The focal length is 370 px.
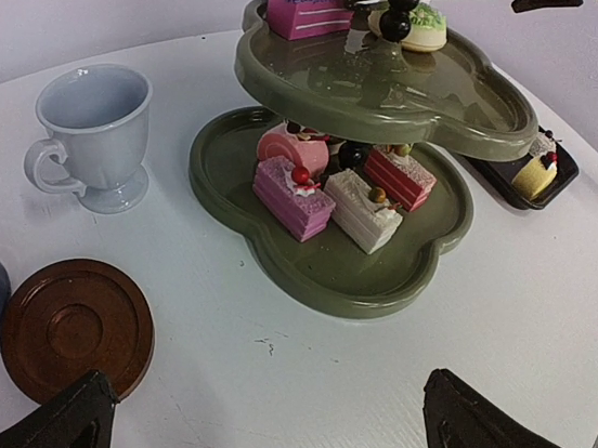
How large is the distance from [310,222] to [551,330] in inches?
10.57

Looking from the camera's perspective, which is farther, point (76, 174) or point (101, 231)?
point (101, 231)

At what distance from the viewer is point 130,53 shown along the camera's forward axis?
424mm

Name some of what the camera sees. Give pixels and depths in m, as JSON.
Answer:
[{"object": "magenta cake", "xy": [308, 9], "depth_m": 0.229}, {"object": "counter", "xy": [261, 369], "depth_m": 0.229}, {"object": "pale mug", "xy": [98, 131], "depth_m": 0.199}, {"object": "green-topped cake", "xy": [419, 26], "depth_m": 0.250}]

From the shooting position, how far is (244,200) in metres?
0.305

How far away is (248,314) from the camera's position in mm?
251

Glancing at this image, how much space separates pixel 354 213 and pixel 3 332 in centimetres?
27.8

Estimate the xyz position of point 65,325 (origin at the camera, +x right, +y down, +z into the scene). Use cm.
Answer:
(-15.5, 7.0, 20.6)

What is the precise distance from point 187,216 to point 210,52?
289mm

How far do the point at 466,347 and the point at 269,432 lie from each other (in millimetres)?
171

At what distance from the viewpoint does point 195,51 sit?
0.455 m

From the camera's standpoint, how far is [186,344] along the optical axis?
0.227 metres

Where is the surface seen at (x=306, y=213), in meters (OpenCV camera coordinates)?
(0.005, -0.008, 0.278)

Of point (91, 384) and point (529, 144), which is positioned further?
point (529, 144)

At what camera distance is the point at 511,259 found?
0.345 metres

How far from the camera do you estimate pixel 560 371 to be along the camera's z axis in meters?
0.272

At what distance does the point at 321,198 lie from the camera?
0.287 meters

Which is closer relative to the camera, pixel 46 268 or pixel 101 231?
pixel 46 268
